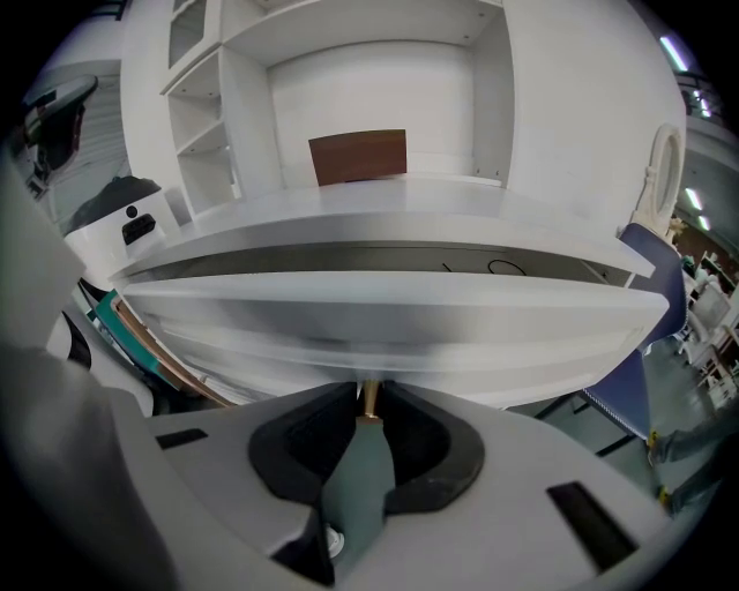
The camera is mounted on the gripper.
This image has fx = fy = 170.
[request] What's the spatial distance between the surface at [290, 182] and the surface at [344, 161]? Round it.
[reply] Approximately 16 inches.
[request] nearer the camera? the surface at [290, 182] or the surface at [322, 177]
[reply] The surface at [322, 177].
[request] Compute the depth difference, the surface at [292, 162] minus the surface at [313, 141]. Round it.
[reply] Approximately 10 inches.
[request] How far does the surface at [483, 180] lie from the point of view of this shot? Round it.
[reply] Approximately 13 inches.
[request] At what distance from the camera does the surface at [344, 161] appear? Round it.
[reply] Approximately 12 inches.
